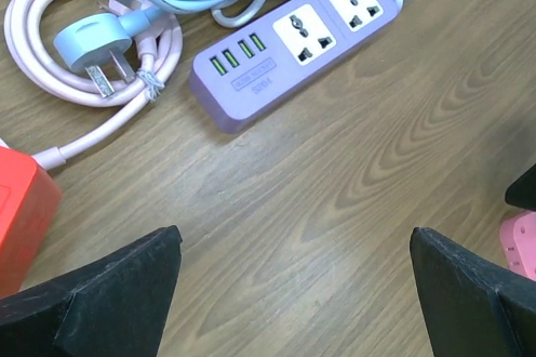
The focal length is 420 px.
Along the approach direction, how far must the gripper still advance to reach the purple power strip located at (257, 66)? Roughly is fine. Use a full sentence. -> Along where the gripper points, the separation between its tips and the purple power strip is 15 cm.
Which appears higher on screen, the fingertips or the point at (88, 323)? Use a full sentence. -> The fingertips are higher in the camera image.
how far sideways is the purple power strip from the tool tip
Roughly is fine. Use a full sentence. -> The left/right gap between the gripper fingers and the purple power strip measures 3 cm to the left.
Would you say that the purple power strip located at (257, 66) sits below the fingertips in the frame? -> No.
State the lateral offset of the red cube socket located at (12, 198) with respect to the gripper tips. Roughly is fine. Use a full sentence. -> Lining my fingers up with the red cube socket located at (12, 198) takes a sideways move of 11 cm to the left.
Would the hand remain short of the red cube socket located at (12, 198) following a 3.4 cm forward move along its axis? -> No
